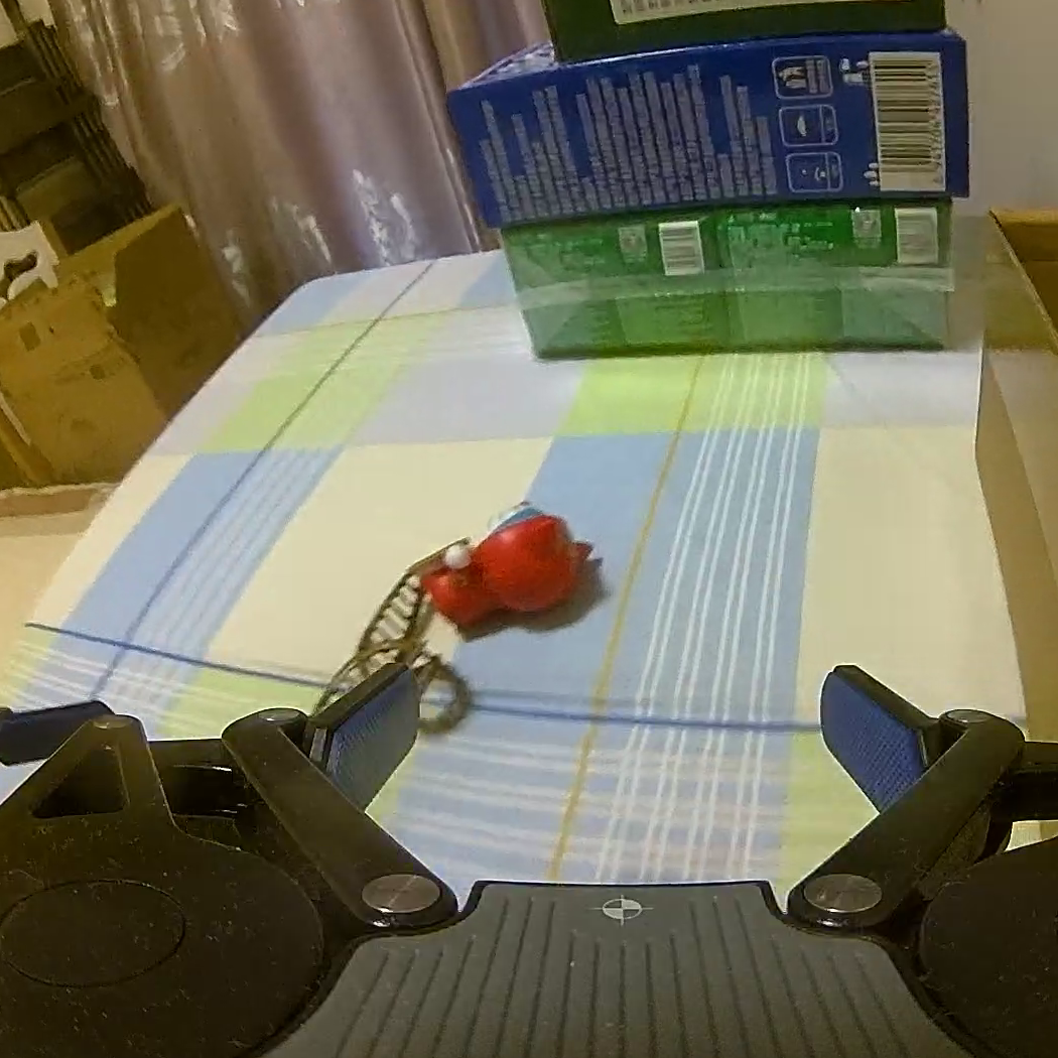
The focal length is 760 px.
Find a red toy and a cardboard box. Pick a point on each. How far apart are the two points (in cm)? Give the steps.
Red toy: at (530, 560), depth ≈ 30.3 cm
Cardboard box: at (94, 360), depth ≈ 97.5 cm
Gap across the image ≈ 83.8 cm
Depth gap = 97.5 - 30.3 = 67.2 cm
Distance = √(gap across the image² + depth gap²) = √(83.8² + 67.2²) = 107.4 cm
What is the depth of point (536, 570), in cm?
30.5
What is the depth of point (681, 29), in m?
0.329
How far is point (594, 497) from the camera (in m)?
0.382
